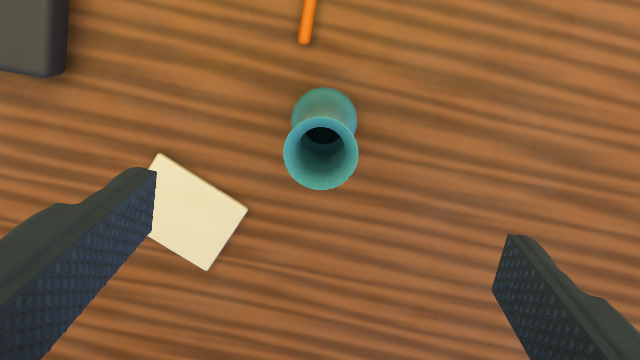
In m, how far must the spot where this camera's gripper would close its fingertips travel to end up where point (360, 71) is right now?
0.317

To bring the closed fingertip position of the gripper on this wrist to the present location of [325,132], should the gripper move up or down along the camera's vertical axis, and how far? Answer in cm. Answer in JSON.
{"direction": "up", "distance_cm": 6.3}

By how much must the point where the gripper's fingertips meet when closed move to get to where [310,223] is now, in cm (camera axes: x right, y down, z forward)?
(-1.2, 2.3, 33.5)

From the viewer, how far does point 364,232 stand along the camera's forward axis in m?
0.543

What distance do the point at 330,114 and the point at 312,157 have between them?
0.037 m

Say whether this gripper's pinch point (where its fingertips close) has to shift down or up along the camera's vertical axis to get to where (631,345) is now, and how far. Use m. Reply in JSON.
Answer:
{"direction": "down", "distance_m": 0.021}

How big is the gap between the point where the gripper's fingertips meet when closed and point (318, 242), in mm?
343

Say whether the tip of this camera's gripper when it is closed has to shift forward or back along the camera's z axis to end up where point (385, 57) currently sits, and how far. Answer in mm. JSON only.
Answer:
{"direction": "forward", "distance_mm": 289}

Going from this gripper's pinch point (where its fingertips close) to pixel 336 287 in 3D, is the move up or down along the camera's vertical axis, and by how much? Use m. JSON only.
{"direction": "down", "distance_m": 0.088}

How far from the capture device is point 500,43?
0.491 metres

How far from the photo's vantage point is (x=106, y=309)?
1.883ft

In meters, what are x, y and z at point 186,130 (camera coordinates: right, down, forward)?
(-0.124, -0.046, 0.520)

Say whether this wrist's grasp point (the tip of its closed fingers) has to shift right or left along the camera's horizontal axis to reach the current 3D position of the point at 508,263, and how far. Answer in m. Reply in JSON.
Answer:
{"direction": "right", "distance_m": 0.064}

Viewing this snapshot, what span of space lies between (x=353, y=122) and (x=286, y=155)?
0.435 feet

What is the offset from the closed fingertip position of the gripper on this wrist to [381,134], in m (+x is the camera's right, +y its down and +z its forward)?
(0.054, -0.061, 0.309)

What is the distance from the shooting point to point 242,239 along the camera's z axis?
54.9 cm

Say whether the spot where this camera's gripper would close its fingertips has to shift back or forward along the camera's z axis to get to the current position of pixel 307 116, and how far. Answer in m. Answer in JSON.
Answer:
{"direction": "forward", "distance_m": 0.235}

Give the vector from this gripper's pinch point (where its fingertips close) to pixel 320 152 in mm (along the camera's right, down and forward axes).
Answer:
(-3, -42, 260)

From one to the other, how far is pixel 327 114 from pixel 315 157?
0.037 metres

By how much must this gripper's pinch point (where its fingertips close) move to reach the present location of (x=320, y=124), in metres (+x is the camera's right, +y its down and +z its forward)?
(-0.003, -0.057, 0.179)
